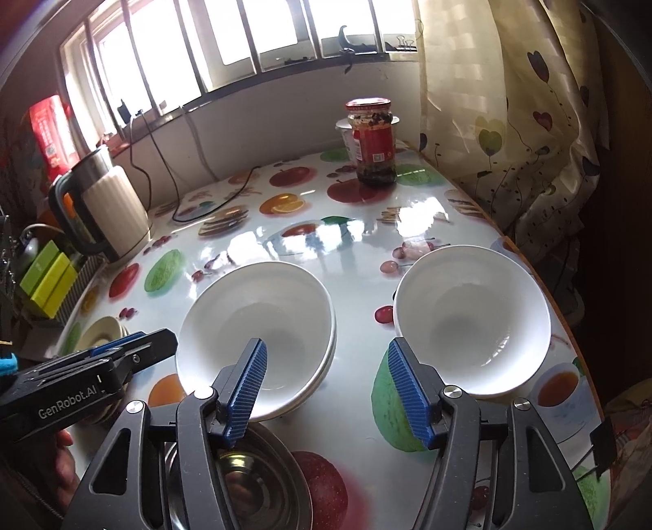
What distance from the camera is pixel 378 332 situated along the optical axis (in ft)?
0.680

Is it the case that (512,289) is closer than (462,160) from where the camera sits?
Yes

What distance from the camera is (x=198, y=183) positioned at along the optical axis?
57.7 centimetres

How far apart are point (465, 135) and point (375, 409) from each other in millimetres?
484

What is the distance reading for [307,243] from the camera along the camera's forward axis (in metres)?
0.307

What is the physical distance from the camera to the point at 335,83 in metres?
0.440

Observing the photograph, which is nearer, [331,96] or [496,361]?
[496,361]

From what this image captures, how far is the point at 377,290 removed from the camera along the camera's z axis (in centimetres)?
23.8

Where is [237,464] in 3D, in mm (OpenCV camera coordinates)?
(-66, 139, 140)

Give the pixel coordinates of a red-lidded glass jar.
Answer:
[373, 143]

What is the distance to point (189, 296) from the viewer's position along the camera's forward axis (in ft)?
0.938

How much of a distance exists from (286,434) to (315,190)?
0.359 m

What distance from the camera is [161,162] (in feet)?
1.683

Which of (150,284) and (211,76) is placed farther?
(211,76)

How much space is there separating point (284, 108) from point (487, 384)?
0.606 m

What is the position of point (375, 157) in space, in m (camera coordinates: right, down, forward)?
(0.072, -0.175, 0.335)

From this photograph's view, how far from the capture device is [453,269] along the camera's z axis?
0.169 metres

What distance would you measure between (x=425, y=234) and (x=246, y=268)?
0.207 m
